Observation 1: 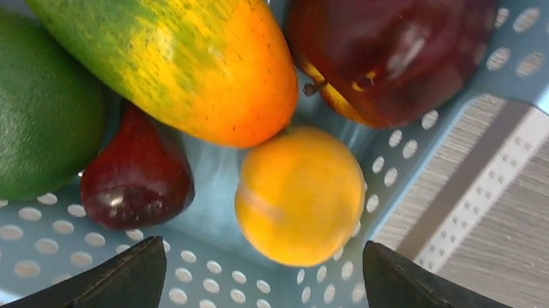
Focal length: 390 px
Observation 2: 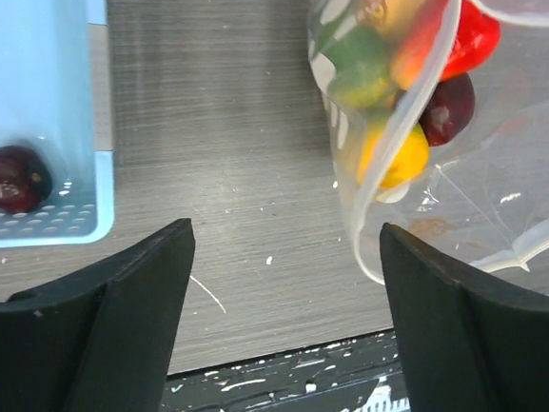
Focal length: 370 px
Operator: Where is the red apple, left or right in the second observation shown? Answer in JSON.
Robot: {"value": "left"}
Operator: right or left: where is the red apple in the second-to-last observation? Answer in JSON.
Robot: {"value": "right"}
